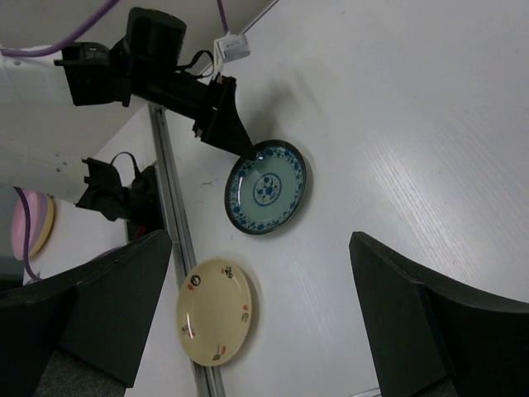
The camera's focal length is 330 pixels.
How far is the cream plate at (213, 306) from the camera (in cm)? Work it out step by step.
Physical size ≈ 15.0 cm
Edge pixels: (214, 259), (214, 365)
Size in pixels = 365 - 259 = 106 px
Depth = focal length * physical size / size in pixels = 330 * 15.0 / 106 = 46.7 cm
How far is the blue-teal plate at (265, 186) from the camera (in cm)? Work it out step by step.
Physical size ≈ 14.7 cm
Edge pixels: (243, 230), (287, 143)
Size in pixels = sqrt((287 - 243)^2 + (230 - 143)^2) = 97 px
Depth = focal length * physical size / size in pixels = 330 * 14.7 / 97 = 50.0 cm
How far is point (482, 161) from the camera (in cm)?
34.5
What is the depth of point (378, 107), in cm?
43.7
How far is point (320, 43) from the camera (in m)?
0.534
